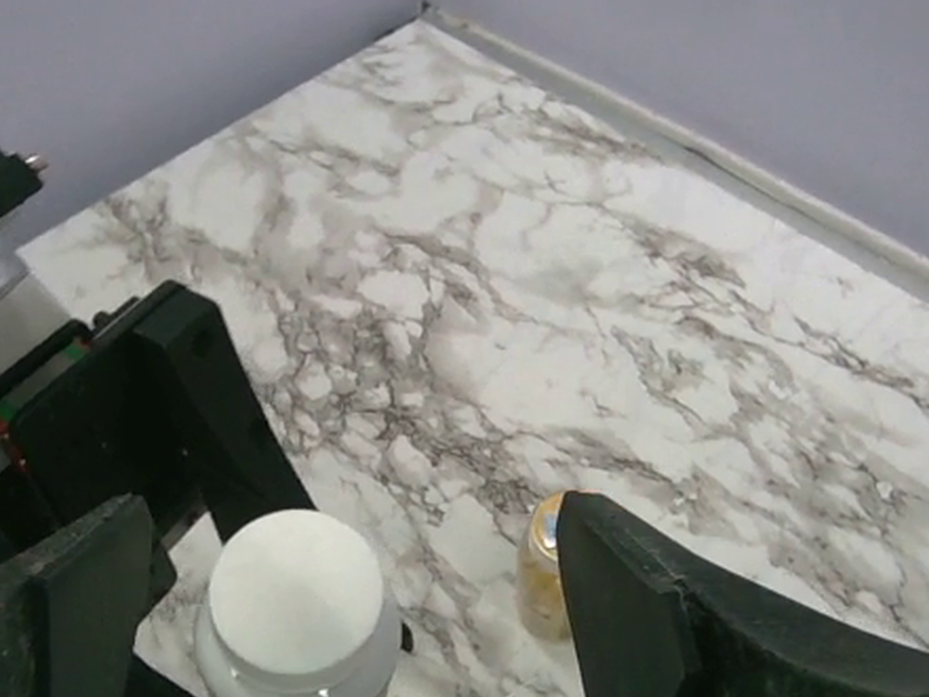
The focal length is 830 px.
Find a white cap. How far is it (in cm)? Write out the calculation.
Pixel: (295, 584)
Opposite edges: (255, 675), (333, 519)
Span in the image = sqrt((333 - 255)^2 + (675 - 519)^2) = 174 px
True span: about 3.8 cm
Distance = focal length * true span / span in the image = 830 * 3.8 / 174 = 18.1 cm
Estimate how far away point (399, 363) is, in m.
0.572
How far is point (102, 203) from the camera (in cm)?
70.6
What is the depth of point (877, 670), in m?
0.069
